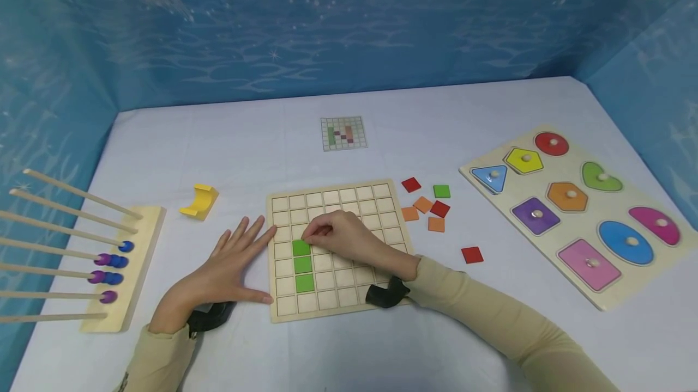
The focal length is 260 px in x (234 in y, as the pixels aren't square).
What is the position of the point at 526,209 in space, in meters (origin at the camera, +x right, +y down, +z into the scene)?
(0.306, 0.025, 0.424)

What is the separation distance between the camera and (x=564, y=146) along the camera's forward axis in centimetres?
47.1

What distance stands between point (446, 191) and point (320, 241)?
23.7 cm

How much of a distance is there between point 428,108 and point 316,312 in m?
0.476

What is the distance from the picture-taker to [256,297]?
0.369 m

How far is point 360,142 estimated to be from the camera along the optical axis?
504 millimetres

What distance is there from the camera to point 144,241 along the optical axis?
1.362 feet

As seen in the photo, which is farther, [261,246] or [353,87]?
[353,87]

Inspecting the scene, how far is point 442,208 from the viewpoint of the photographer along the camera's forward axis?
43.3 centimetres

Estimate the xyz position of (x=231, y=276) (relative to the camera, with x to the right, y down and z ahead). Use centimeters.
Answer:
(-15.0, 12.4, 35.9)

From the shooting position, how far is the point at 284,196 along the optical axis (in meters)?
0.454

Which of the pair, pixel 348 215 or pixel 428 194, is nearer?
pixel 348 215

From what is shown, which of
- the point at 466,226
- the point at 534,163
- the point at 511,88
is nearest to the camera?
the point at 466,226

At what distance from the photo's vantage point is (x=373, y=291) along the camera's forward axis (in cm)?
35.6

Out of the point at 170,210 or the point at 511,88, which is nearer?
the point at 170,210

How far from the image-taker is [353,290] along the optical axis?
380 millimetres

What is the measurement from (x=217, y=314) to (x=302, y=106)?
450 millimetres

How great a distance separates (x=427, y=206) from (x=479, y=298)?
17.5 centimetres

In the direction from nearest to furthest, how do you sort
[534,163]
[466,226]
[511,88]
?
[466,226], [534,163], [511,88]

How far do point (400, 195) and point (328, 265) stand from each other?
18.0 cm

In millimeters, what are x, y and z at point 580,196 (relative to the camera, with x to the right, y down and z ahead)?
(400, 1, 430)

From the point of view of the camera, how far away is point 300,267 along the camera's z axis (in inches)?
15.65

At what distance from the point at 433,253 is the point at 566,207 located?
23.7 centimetres
